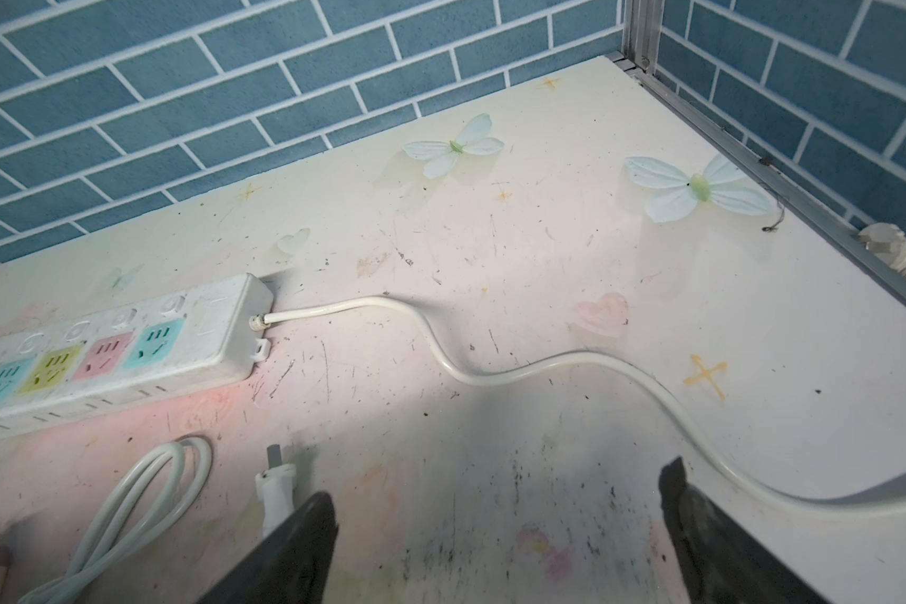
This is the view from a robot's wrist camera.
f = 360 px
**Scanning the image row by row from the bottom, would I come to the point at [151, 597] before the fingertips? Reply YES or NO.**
YES

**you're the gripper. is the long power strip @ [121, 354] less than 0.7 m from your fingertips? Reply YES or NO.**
YES

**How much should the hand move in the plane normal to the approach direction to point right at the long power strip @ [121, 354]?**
left: 0.277 m, down: 0.062 m

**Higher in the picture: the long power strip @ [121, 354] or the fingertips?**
the long power strip @ [121, 354]

